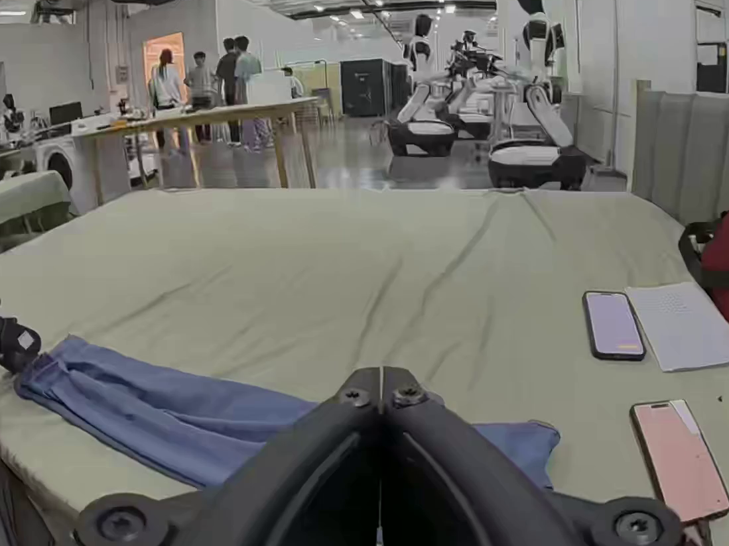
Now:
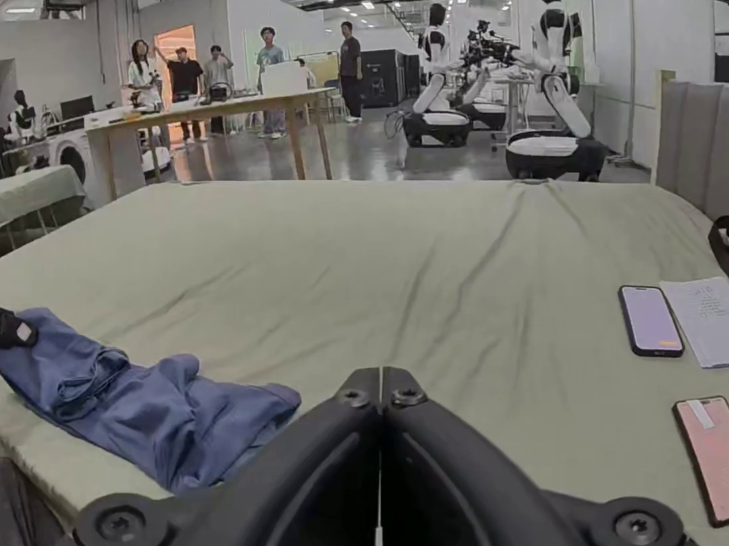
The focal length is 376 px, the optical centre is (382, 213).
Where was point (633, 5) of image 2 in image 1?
[617, 16]
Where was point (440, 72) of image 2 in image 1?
[425, 82]
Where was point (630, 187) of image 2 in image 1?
[604, 195]
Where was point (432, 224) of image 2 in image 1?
[405, 231]
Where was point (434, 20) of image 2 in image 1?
[420, 31]
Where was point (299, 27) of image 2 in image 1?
[287, 35]
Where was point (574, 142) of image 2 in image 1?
[555, 151]
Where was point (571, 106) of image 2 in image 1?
[553, 116]
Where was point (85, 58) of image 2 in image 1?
[74, 63]
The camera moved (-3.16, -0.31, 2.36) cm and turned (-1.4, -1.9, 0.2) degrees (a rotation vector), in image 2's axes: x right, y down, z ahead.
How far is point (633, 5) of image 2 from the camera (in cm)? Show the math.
Same point in image 1: (617, 16)
Lens distortion: too large to triangulate
Estimated depth ≈ 243.4 cm
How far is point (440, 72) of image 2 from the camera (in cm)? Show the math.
Same point in image 1: (425, 82)
Lens distortion: small
Without the rotation = (425, 82) rotated by (1.4, 1.9, -0.2) degrees = (438, 71)
Parallax in x = 438 - 440 = -2 px, too small to triangulate
Estimated depth ≈ 373.7 cm
